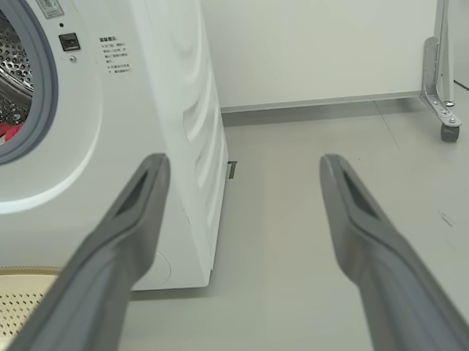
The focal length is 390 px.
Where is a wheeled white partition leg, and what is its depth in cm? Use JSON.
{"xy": [430, 63], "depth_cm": 103.6}
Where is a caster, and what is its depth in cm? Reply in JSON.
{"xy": [451, 132], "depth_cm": 96.6}
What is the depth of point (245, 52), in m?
1.033
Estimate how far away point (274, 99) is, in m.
1.106
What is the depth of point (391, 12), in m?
0.965
